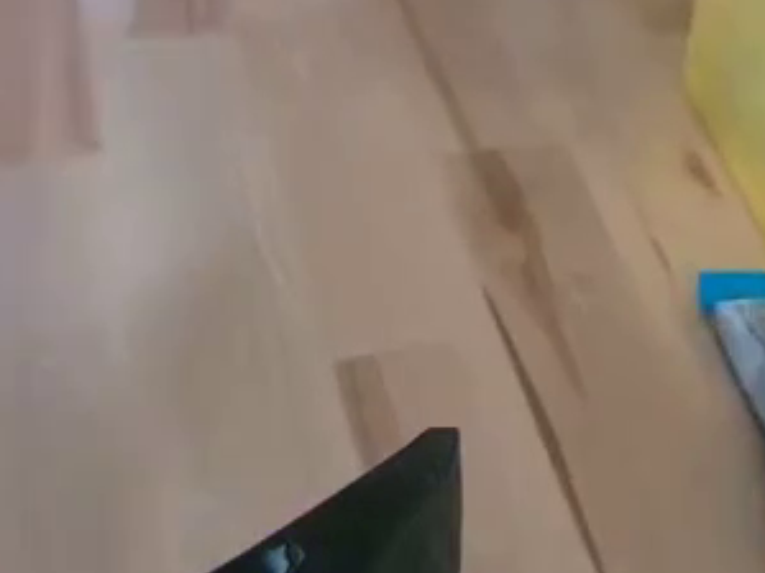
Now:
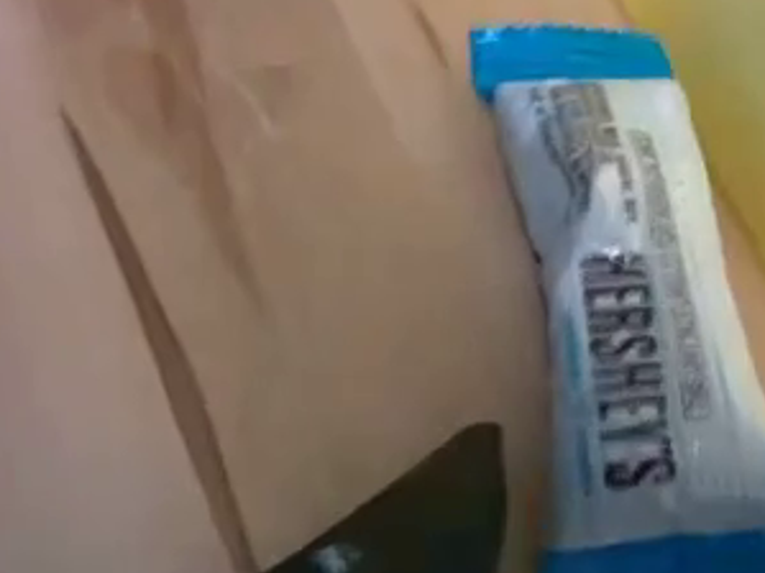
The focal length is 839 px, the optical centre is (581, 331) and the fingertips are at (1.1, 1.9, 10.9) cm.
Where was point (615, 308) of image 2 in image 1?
out of view
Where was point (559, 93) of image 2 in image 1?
[754, 308]
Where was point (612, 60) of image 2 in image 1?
out of view
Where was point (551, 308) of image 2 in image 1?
out of view
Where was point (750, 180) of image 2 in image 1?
out of view
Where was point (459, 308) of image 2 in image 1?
[694, 407]
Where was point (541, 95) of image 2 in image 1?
[743, 308]
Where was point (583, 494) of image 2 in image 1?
out of view
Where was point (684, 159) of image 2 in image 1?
out of view
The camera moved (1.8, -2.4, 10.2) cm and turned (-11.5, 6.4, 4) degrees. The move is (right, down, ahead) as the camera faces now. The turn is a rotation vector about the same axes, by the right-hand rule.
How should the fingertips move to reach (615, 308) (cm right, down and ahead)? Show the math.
Same point in image 1: out of view, so can't triangulate
Depth by eye ≈ 10.7 cm
Right of the camera = (x - centre x) × depth / focal length = (615 - 581) × 10.7 / 839 = 0.4 cm
Down from the camera = (y - centre y) × depth / focal length = (308 - 331) × 10.7 / 839 = -0.3 cm
Offset = (right, down, depth) - fingertips = (0.4, -0.3, 10.7) - (1.1, 1.9, 10.9) = (-0.7, -2.2, -0.2) cm
Would the fingertips close on that exact spot? no
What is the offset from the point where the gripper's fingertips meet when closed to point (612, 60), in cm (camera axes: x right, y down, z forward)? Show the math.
Same point in image 1: out of view, so can't triangulate
Depth by eye ≈ 12.8 cm
Right of the camera = (x - centre x) × depth / focal length = (612 - 581) × 12.8 / 839 = 0.5 cm
Down from the camera = (y - centre y) × depth / focal length = (60 - 331) × 12.8 / 839 = -4.1 cm
Offset = (right, down, depth) - fingertips = (0.5, -4.1, 12.8) - (1.1, 1.9, 10.9) = (-0.6, -6.0, 1.9) cm
Would the fingertips close on that exact spot? no
